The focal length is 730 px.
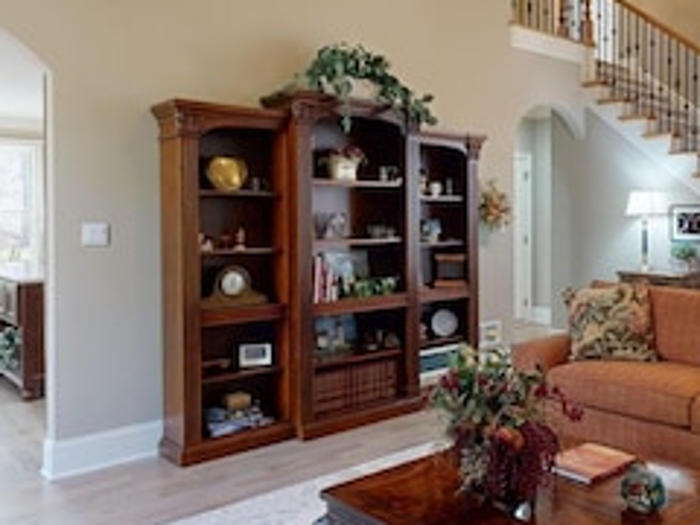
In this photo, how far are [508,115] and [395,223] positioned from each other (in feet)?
4.86

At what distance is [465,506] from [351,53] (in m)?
2.85

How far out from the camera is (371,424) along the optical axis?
4.53 meters

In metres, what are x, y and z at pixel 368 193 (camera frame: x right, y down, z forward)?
(0.18, -0.47, 4.98)

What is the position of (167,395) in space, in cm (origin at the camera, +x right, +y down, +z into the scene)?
(-90, 69, 423)

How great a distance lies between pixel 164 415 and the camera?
4.26 m

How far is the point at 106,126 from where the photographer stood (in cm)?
403

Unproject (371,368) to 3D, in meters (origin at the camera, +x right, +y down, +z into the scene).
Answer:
(0.19, 0.65, 4.62)

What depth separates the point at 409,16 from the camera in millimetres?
4986

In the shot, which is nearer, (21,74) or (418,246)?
(418,246)

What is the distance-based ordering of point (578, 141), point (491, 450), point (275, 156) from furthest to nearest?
1. point (578, 141)
2. point (275, 156)
3. point (491, 450)

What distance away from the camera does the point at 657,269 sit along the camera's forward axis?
20.3 ft

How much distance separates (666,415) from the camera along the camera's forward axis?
10.0 feet

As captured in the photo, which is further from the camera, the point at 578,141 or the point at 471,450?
the point at 578,141

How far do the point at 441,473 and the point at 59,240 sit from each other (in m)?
2.40

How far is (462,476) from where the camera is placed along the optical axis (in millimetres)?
2275

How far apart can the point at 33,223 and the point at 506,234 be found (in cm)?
795

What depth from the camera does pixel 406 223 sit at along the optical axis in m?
4.66

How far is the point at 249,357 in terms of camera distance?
169 inches

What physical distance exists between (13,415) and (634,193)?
487 centimetres

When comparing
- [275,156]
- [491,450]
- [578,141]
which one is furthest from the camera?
[578,141]

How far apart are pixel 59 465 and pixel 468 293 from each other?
2549mm

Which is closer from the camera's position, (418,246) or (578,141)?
(418,246)
